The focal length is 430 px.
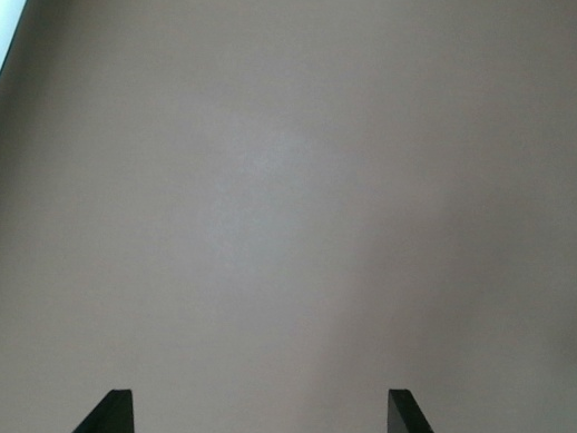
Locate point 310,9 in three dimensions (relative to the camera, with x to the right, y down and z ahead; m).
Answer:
(0.028, -0.270, 0.572)

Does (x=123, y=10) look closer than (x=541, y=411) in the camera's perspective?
No

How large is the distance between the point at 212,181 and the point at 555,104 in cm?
45.1

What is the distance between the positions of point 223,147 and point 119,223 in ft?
0.564

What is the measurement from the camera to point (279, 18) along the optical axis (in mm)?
573

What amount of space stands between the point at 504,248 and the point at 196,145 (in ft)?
1.379

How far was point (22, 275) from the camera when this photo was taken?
1.906 ft

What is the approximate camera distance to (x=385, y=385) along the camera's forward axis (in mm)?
551

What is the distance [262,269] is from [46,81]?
0.387 metres

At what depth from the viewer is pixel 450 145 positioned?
0.557 metres

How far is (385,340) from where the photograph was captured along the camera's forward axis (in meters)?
0.553

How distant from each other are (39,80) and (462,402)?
0.705 metres

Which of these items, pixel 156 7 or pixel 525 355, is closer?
pixel 525 355

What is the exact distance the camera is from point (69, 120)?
1.915 feet

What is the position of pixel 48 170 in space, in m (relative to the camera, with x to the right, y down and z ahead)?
(-0.325, -0.062, 0.583)

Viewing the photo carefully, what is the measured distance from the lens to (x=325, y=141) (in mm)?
565

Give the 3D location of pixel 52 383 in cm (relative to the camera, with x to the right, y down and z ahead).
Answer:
(-32.1, 22.8, 57.4)

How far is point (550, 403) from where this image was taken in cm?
53.9

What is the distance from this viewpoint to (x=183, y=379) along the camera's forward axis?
0.565 meters

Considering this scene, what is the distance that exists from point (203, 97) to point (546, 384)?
1.902ft
